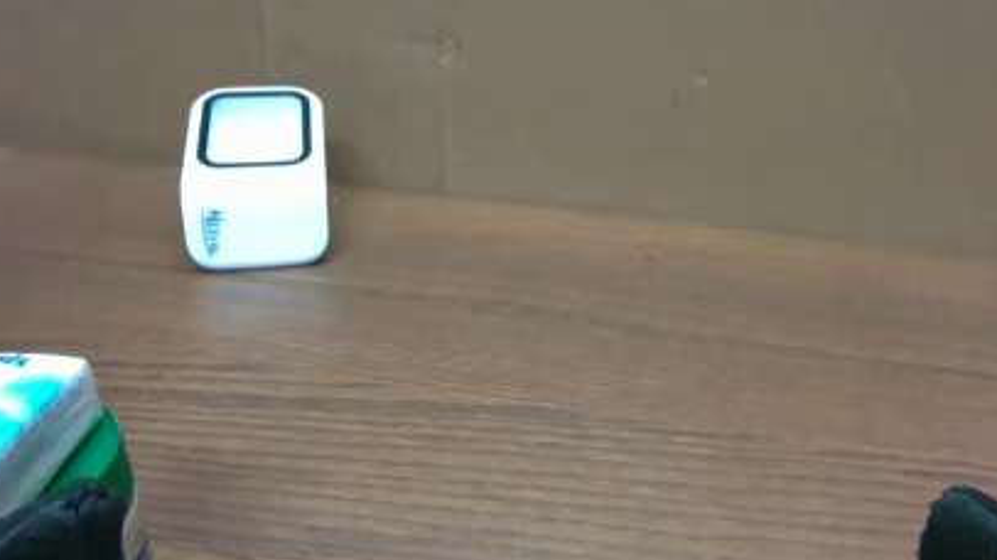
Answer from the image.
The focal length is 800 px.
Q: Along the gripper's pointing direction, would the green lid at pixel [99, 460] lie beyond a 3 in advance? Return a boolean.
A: true
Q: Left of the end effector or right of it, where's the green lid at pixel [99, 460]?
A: left
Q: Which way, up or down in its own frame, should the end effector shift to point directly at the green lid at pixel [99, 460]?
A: down
